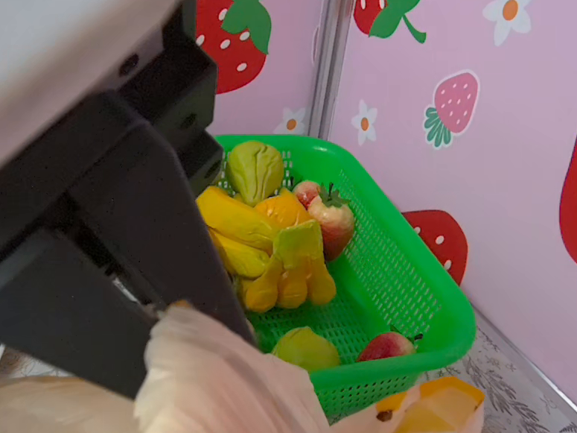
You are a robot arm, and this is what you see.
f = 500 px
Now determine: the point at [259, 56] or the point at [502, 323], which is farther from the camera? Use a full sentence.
From the camera's viewpoint, the farther of the point at [259, 56] and the point at [502, 323] is the point at [259, 56].

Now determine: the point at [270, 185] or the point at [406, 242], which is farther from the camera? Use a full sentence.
From the camera's viewpoint, the farther of the point at [270, 185] and the point at [406, 242] is the point at [270, 185].

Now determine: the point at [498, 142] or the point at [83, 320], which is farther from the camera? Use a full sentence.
From the camera's viewpoint, the farther of the point at [498, 142] and the point at [83, 320] is the point at [498, 142].

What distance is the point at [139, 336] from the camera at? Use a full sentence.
The point at [139, 336] sits 92 mm from the camera.

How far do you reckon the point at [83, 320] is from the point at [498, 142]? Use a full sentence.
The distance of the point at [83, 320] from the point at [498, 142] is about 565 mm.

